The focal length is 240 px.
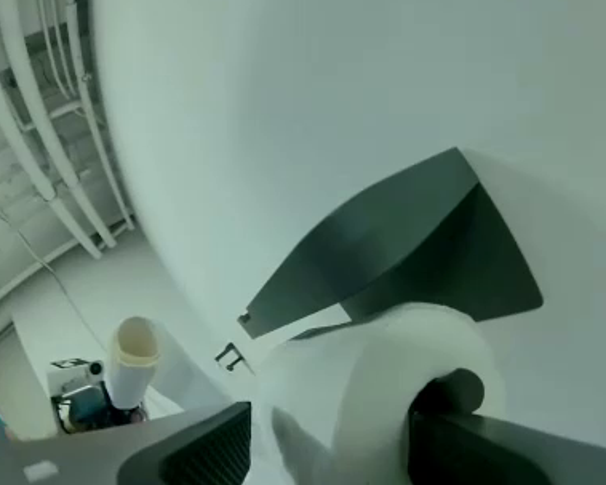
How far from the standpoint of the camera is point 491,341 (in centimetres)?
11.8

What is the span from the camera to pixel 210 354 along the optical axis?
1812mm

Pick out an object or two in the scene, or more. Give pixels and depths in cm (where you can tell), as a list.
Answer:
- dark wall holder (400, 253)
- full white roll (370, 410): 6.1 cm

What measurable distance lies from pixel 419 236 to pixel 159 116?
50.9cm

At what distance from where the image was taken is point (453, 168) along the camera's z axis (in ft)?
0.299

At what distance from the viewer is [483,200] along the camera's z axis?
0.323 ft

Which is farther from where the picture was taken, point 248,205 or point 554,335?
point 248,205

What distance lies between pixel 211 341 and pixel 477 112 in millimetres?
2151

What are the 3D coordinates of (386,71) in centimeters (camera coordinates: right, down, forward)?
(4.0, -9.2, 11.3)

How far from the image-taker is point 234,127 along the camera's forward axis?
241mm

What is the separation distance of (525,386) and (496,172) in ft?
0.471

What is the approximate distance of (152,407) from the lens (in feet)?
4.780

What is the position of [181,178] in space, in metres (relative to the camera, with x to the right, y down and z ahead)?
(-0.229, -0.125, 0.447)

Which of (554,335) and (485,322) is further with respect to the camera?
(485,322)

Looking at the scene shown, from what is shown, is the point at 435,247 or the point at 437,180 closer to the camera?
the point at 437,180

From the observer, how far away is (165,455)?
1.47 inches

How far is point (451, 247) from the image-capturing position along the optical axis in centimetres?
11.9

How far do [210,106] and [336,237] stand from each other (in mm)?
273
